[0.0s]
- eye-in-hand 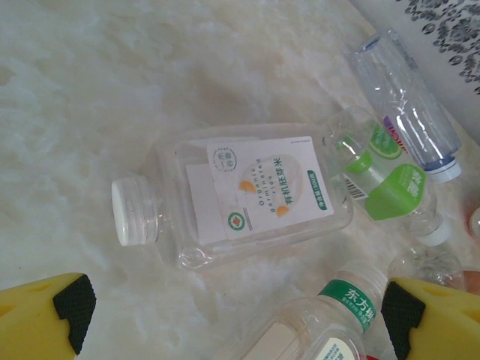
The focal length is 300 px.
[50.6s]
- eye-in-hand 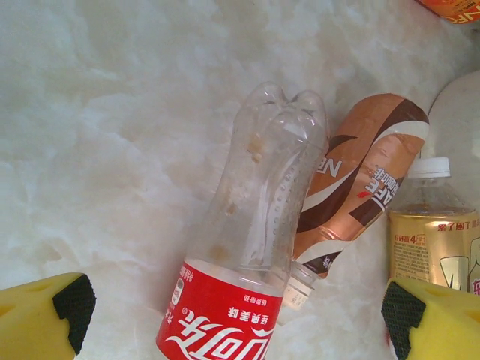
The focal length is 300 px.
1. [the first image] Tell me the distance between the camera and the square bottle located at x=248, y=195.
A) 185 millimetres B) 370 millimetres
A
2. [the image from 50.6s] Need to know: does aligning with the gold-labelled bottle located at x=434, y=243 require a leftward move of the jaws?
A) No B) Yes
A
